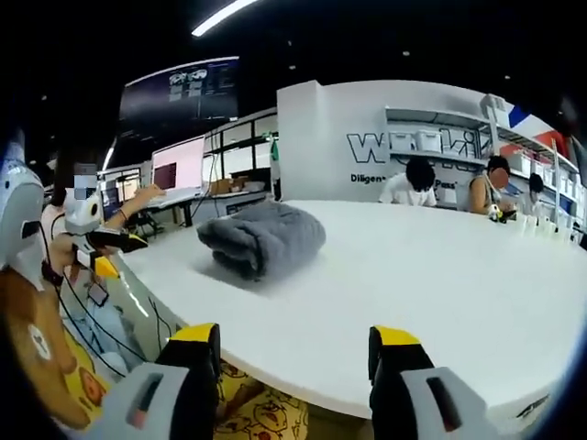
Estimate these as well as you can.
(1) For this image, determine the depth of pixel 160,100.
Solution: approx. 51 centimeters
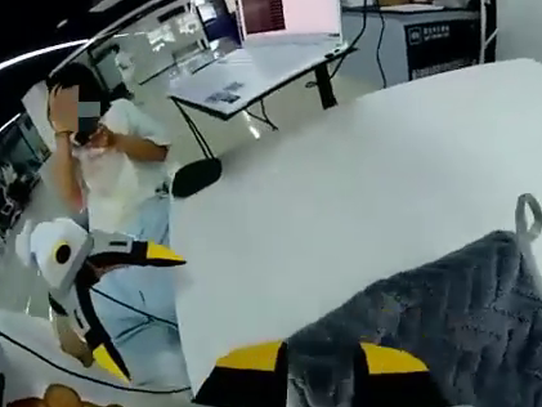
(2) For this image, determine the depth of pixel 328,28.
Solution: approx. 43 centimeters
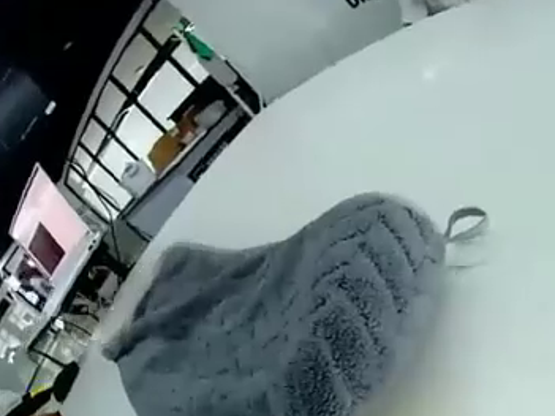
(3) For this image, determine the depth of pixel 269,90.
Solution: approx. 297 centimeters
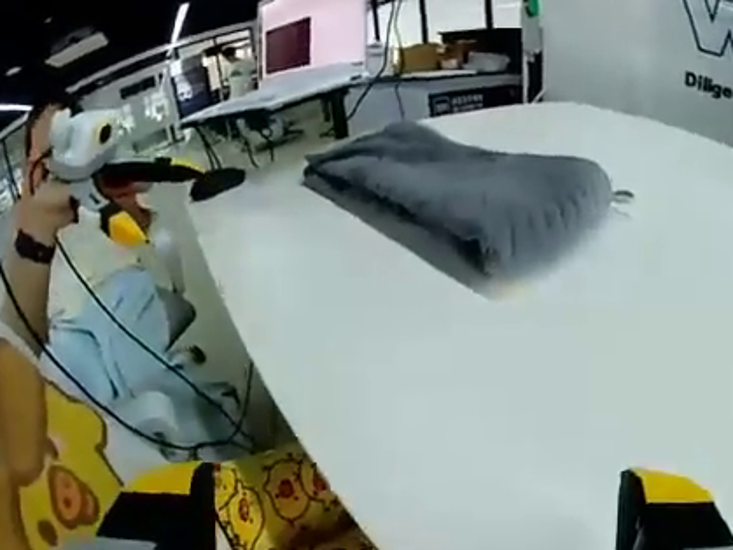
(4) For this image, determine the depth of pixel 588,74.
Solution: approx. 211 centimeters
